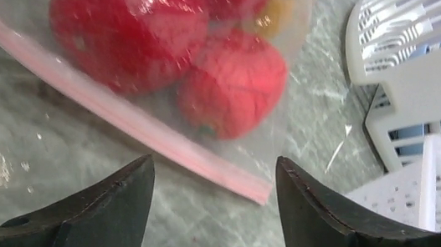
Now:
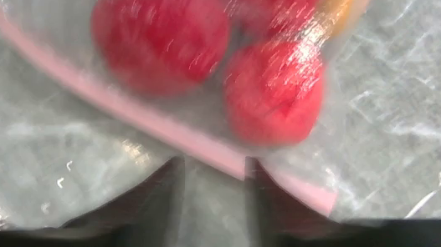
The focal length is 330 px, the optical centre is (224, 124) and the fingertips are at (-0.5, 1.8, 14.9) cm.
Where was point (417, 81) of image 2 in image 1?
[322, 53]
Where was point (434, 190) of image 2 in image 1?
[343, 139]
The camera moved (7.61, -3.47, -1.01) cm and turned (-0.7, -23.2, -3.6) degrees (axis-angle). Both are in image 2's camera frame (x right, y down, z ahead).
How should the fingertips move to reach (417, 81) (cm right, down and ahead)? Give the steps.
Same point in image 1: (322, 53)
Lens distortion: small
Without the rotation = (322, 53) rotated by (0.7, 23.2, 3.6) degrees = (505, 43)
Disparity in x = 505 - 417 = 88 px
Pixels from centre = 505 - 224 = 281 px
Depth = (focal length * move right - pixels from centre * move ahead) / disparity = (330 * 7.61 - 281 * (-1.01)) / 88 = (2511.3 - (-283.81)) / 88 = 2795.11 / 88 = 31.8 cm
Right of the camera ~ 18.9 cm
Down from the camera ~ -4.2 cm
From the fingertips = (right, down, depth) - fingertips = (18.9, -4.2, 31.8) - (-0.5, 1.8, 14.9) = (19.4, -6.0, 16.9) cm
Would the fingertips close on that exact spot? no
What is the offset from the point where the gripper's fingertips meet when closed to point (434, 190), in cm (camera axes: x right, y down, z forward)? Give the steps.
Same point in image 1: (343, 139)
Lens distortion: small
Without the rotation = (343, 139) rotated by (0.7, 23.2, 3.6) degrees = (530, 153)
Disparity in x = 530 - 434 = 96 px
Pixels from centre = 530 - 224 = 306 px
Depth = (focal length * move right - pixels from centre * move ahead) / disparity = (330 * 7.61 - 306 * (-1.01)) / 96 = (2511.3 - (-309.06)) / 96 = 2820.36 / 96 = 29.4 cm
Right of the camera ~ 18.9 cm
Down from the camera ~ 6.0 cm
From the fingertips = (right, down, depth) - fingertips = (18.9, 6.0, 29.4) - (-0.5, 1.8, 14.9) = (19.4, 4.2, 14.5) cm
Would the fingertips close on that exact spot? no
